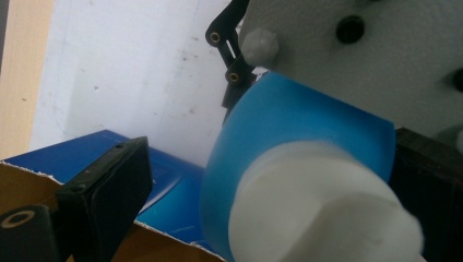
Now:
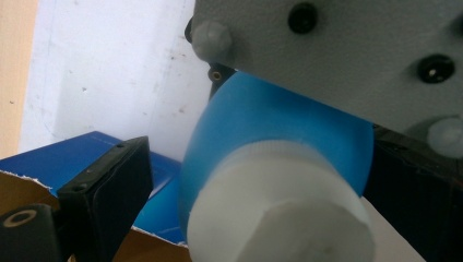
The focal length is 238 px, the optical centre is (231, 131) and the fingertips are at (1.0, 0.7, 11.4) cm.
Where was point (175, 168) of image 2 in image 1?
[185, 168]
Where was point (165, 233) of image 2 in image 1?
[178, 232]
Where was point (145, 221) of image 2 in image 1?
[157, 220]
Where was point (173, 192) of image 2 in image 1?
[183, 192]
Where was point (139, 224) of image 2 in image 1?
[151, 223]
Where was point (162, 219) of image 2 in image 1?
[173, 219]
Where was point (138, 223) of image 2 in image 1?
[150, 222]
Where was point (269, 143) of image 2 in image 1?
[304, 143]
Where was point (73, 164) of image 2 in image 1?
[84, 162]
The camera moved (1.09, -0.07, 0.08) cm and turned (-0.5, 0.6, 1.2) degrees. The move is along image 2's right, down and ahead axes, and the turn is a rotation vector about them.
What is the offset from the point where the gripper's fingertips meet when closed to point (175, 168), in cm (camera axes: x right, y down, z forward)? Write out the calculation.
Same point in image 1: (185, 168)
Lens distortion: small
Without the rotation = (185, 168) rotated by (0.5, -0.6, -1.2) degrees = (183, 167)
Disparity in x = 183 - 175 = 8 px, too small to triangulate
Depth ≈ 34.7 cm
Right of the camera ≈ -8.3 cm
Down from the camera ≈ 5.5 cm
From the fingertips = (right, down, depth) - fingertips = (-8.3, 5.5, 34.7) - (1.0, 0.7, 11.4) = (-9.3, 4.8, 23.3) cm
Would the fingertips close on that exact spot? no
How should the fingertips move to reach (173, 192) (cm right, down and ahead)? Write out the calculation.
Same point in image 1: (183, 192)
Lens distortion: small
Without the rotation = (183, 192) rotated by (0.5, -0.6, -1.2) degrees = (182, 191)
Disparity in x = 182 - 173 = 9 px, too small to triangulate
Depth ≈ 28.7 cm
Right of the camera = (x - centre x) × depth / focal length = (173 - 231) × 28.7 / 238 = -7.0 cm
Down from the camera = (y - centre y) × depth / focal length = (192 - 131) × 28.7 / 238 = 7.4 cm
From the fingertips = (right, down, depth) - fingertips = (-7.0, 7.4, 28.7) - (1.0, 0.7, 11.4) = (-8.0, 6.7, 17.3) cm
Would the fingertips close on that exact spot? no
